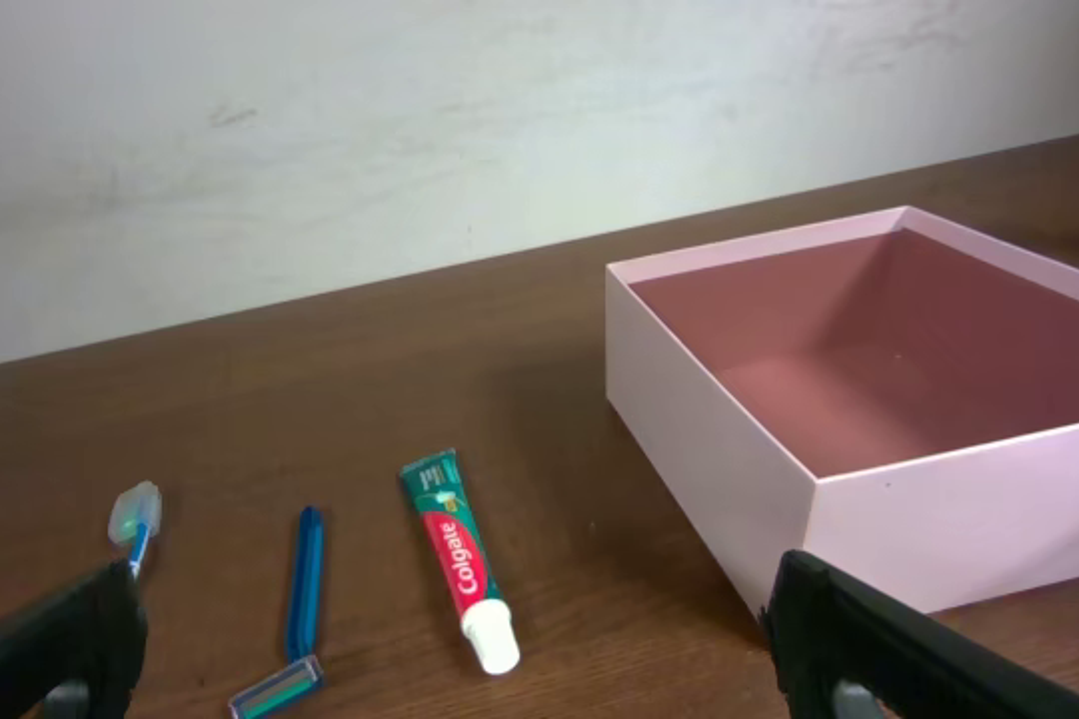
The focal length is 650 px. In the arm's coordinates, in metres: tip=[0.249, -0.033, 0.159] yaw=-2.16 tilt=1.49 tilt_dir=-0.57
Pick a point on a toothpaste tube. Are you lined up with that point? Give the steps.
Toothpaste tube: pixel (430, 476)
Going straight down, the gripper lands: below the picture
Offset right in the picture: about -0.039 m
Offset up in the picture: about 0.212 m
Picture right, in the arm's axes = (cos(yaw), sin(yaw)) = (cos(-2.16), sin(-2.16)) = (-0.556, -0.831)
Picture up, in the arm's axes = (-sin(yaw), cos(yaw)) = (0.831, -0.556)
Move = offset right * picture right + offset up * picture up = -0.039 * (-0.556, -0.831) + 0.212 * (0.831, -0.556) = (0.198, -0.085) m
New position = tip + move = (0.249, -0.033) + (0.198, -0.085) = (0.447, -0.118) m
Distance to move = sqrt(0.198^2 + (-0.085)^2) = 0.215 m
Lined up (within 0.02 m)? 0.215 >= 0.02, so no
